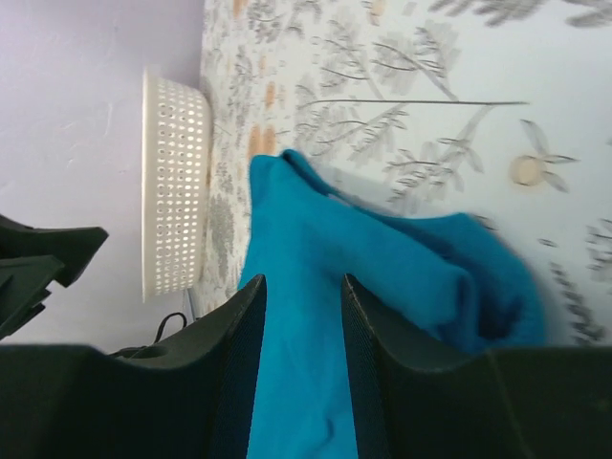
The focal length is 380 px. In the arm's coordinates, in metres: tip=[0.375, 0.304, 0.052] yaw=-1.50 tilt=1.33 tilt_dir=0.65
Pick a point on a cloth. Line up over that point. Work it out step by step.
Cloth: at (438, 270)
Where the gripper would land: (378, 280)
Gap right in the image ≈ 0.051 m
Gap up in the image ≈ 0.005 m
Image right, in the arm's axes = (cos(yaw), sin(yaw)) = (cos(-1.50), sin(-1.50)) = (0.071, -0.997)
Image up, in the arm's axes = (-sin(yaw), cos(yaw)) = (0.997, 0.071)
Move = gap right * image right + gap up * image up = 0.051 * (0.071, -0.997) + 0.005 * (0.997, 0.071) = (0.009, -0.050) m
Target = tip + move = (0.375, 0.304) + (0.009, -0.050) = (0.384, 0.254) m
Distance to move = sqrt(0.009^2 + (-0.050)^2) = 0.051 m
Lined up already (within 0.02 m)? 0.051 >= 0.02, so no
